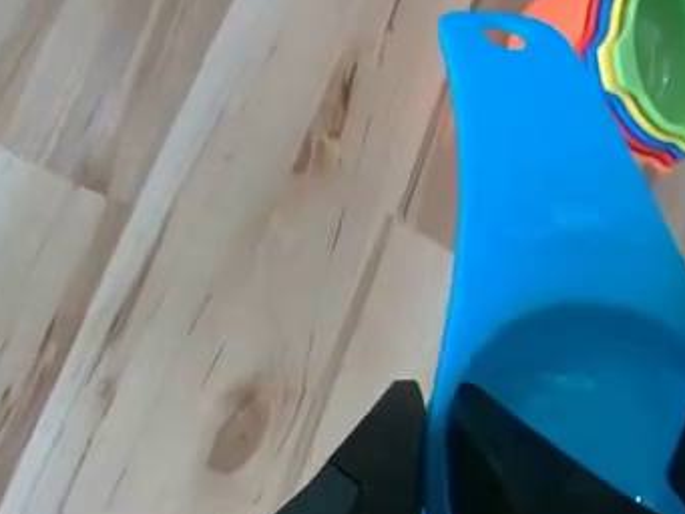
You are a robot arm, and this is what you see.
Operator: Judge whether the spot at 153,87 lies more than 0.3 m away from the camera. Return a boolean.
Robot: false
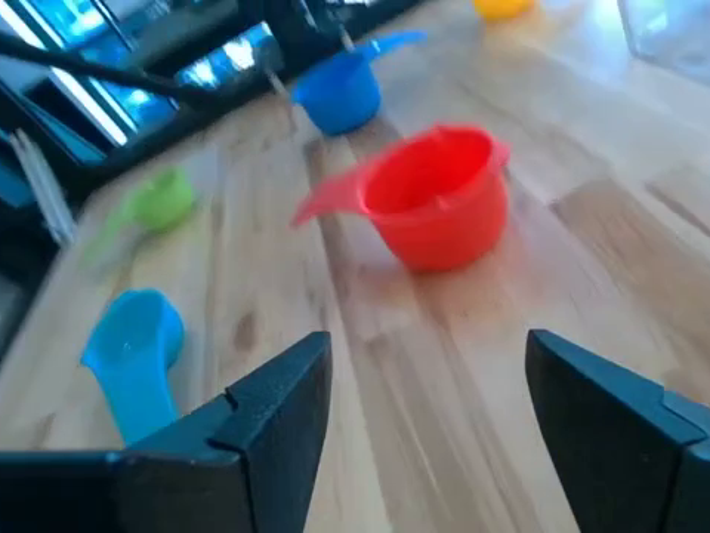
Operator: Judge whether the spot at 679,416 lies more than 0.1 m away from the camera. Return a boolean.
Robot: false
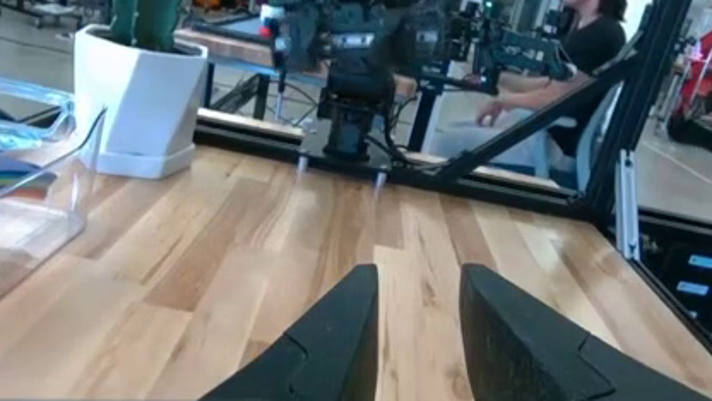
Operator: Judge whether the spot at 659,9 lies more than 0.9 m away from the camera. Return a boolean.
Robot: false
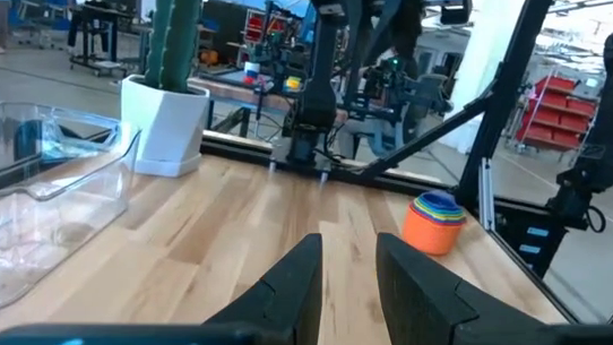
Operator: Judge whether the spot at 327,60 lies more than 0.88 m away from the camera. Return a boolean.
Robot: false
